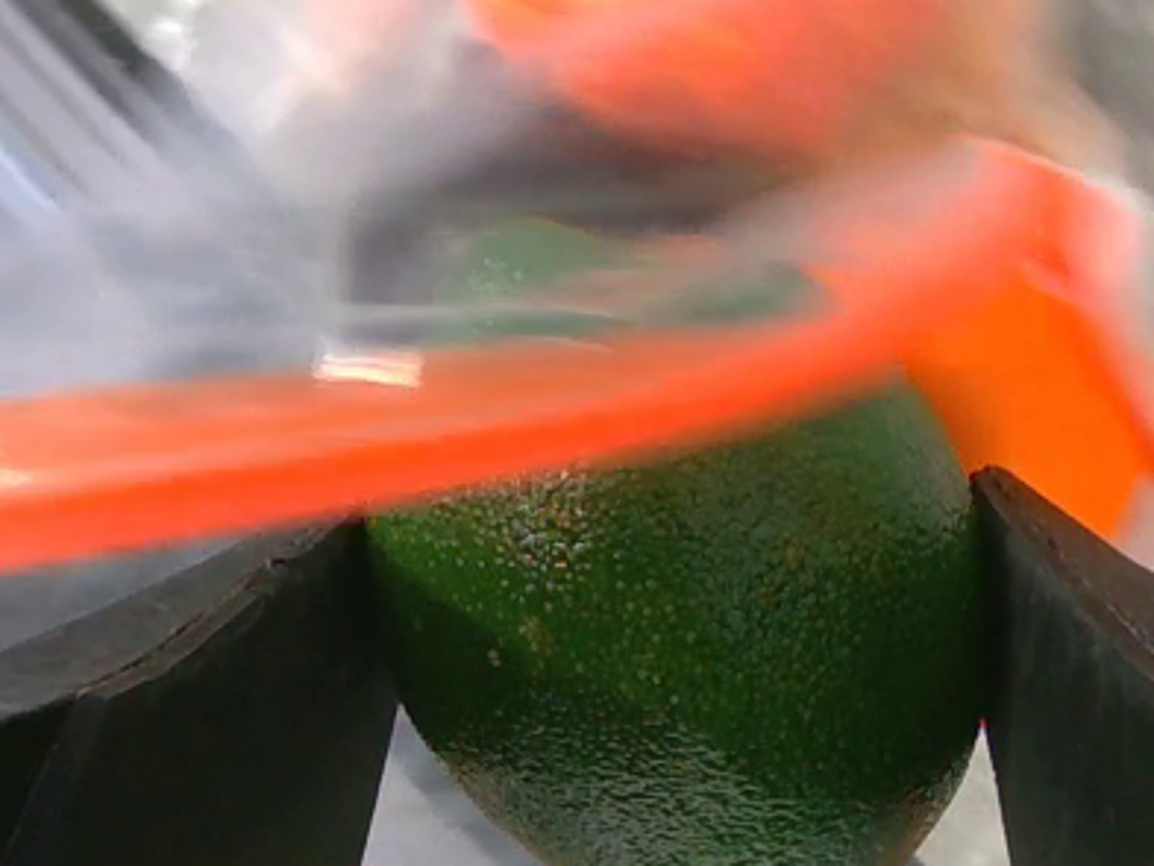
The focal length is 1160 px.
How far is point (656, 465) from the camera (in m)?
0.110
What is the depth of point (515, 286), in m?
0.125
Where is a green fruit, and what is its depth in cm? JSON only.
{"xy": [697, 673], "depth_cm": 10.7}
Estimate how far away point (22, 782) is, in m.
0.066
